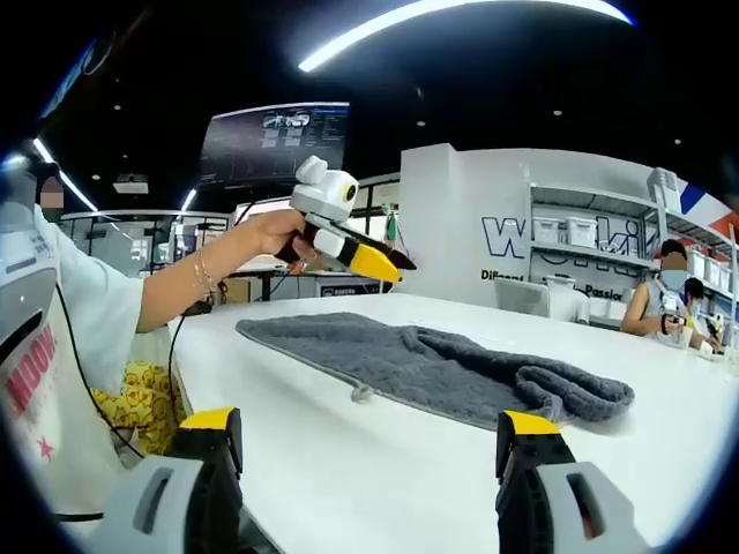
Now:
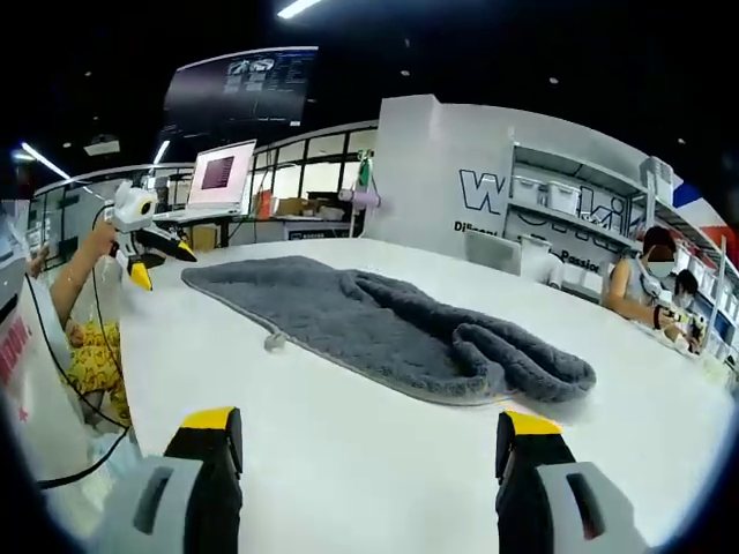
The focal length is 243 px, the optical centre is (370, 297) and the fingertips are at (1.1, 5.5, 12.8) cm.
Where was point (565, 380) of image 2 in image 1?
[610, 400]
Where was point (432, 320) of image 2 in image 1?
[494, 367]
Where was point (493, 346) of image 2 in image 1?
[551, 382]
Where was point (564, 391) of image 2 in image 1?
[610, 409]
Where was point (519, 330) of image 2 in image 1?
[568, 366]
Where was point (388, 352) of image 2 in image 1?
[465, 397]
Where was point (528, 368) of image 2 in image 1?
[581, 395]
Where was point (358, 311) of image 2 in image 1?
[425, 363]
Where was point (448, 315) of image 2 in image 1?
[508, 361]
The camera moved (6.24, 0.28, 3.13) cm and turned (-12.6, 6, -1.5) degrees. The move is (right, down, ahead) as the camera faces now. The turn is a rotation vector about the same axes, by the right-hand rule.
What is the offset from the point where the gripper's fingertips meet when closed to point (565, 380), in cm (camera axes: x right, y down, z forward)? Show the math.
In image 1: (610, 400)
Lens distortion: too large to triangulate
Depth ≈ 18.1 cm
Right of the camera ≈ 20.2 cm
Down from the camera ≈ 8.6 cm
Offset = (right, down, depth) - fingertips = (20.2, 8.6, 18.1) - (1.1, 5.5, 12.8) = (19.1, 3.1, 5.3) cm
Between the fingers? no
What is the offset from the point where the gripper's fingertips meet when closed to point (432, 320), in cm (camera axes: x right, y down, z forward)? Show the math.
In image 1: (494, 367)
Lens distortion: too large to triangulate
Depth ≈ 30.1 cm
Right of the camera ≈ 7.9 cm
Down from the camera ≈ 2.9 cm
Offset = (right, down, depth) - fingertips = (7.9, 2.9, 30.1) - (1.1, 5.5, 12.8) = (6.8, -2.6, 17.3) cm
Between the fingers? no
